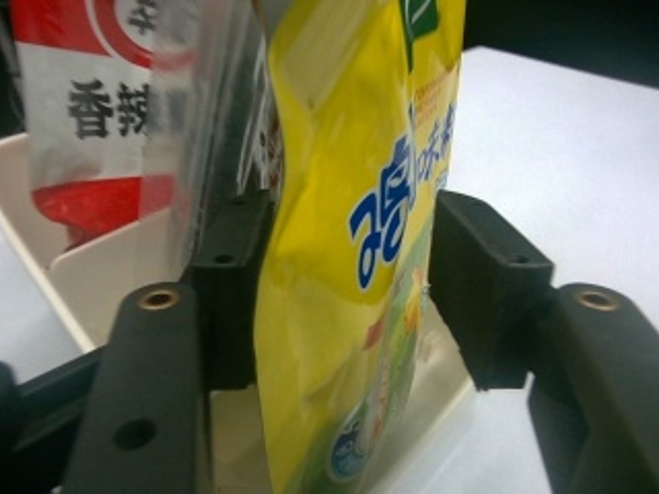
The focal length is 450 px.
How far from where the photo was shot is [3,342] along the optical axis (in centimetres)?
23.9

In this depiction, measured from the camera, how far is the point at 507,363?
85 mm

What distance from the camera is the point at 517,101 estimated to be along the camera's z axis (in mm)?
525

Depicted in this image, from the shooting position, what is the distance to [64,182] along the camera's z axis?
0.20 m

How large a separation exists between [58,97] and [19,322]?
137 mm

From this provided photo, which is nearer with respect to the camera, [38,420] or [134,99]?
[38,420]

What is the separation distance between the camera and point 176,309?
0.07 m

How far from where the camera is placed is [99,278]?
21.7cm

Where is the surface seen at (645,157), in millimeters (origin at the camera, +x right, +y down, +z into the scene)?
(299, -85, 422)

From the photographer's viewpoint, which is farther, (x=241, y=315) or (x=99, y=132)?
(x=99, y=132)

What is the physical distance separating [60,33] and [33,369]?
0.533 feet

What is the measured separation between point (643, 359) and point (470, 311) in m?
0.03

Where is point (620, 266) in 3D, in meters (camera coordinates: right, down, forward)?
(0.194, 0.013, 0.297)

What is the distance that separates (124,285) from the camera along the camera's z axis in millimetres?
229

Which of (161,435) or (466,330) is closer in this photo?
(161,435)

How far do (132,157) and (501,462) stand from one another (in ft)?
0.75

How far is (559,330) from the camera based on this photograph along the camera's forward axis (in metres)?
0.07
